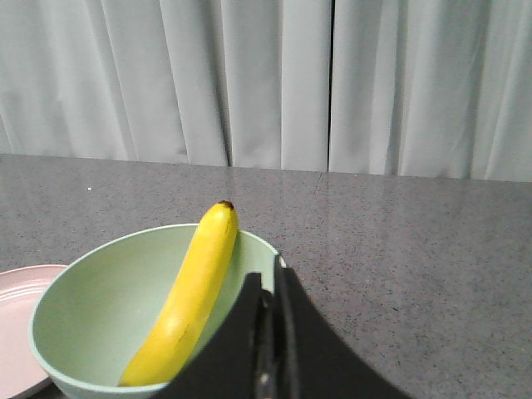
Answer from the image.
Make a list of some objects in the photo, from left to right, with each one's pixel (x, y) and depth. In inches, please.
1. pink plate: [21, 376], 14.8 in
2. yellow banana: [180, 322], 13.3 in
3. white curtain: [402, 87], 27.2 in

